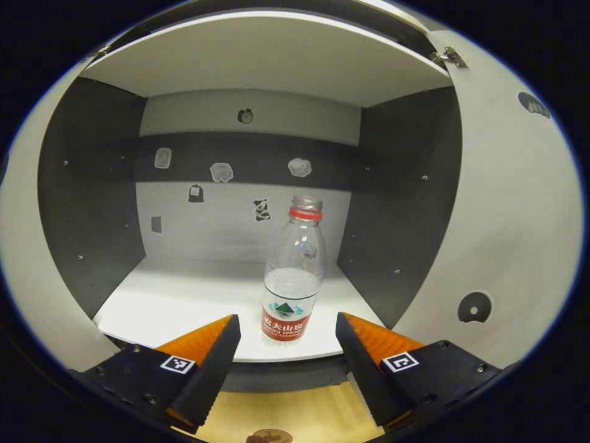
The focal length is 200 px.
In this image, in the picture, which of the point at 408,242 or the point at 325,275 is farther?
the point at 325,275

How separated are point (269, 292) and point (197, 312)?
0.17m

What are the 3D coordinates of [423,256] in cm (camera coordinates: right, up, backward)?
(16.8, -5.1, -21.5)

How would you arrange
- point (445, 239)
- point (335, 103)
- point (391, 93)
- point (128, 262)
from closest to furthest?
point (445, 239) → point (391, 93) → point (128, 262) → point (335, 103)

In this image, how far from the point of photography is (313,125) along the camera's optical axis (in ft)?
1.21

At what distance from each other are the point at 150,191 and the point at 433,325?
0.55 meters

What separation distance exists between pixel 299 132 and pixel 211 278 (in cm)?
38.5

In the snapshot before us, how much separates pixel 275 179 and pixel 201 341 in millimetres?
352

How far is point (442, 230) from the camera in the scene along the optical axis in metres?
0.18

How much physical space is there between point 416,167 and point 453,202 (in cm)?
9.0

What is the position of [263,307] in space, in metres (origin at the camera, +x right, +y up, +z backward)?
(-0.034, -0.108, -0.197)

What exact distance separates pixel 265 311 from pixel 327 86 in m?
0.42

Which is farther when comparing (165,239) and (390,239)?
(165,239)

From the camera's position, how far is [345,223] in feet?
1.49

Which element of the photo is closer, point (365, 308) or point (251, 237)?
point (365, 308)

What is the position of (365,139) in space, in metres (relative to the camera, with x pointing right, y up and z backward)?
(0.153, 0.200, -0.369)

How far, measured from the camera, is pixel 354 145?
0.40 metres

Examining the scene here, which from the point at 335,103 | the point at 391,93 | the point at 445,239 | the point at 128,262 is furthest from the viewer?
the point at 335,103

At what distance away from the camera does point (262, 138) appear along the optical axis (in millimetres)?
360

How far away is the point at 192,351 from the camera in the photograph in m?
0.08

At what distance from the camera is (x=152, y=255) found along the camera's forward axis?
15.19 inches

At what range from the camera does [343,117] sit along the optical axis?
0.37m

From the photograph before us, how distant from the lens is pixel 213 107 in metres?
0.32
